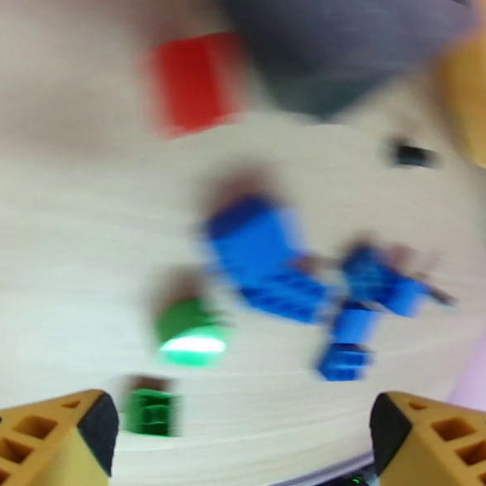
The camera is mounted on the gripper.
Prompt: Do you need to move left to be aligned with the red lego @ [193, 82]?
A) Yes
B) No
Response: A

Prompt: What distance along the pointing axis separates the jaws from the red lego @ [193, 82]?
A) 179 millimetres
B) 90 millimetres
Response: B

